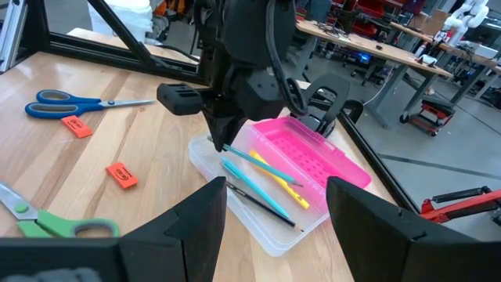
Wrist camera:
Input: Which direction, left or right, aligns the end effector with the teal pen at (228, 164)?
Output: left
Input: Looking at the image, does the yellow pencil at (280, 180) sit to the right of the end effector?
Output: yes
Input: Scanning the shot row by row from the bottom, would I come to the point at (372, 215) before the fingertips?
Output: yes
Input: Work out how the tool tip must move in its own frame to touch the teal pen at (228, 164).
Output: 4.8 cm left, 12.1 cm down and 27.3 cm forward
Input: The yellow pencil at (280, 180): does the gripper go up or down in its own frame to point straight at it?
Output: down
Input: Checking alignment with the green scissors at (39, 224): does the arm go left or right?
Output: left
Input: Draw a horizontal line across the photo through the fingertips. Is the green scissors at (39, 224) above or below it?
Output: below
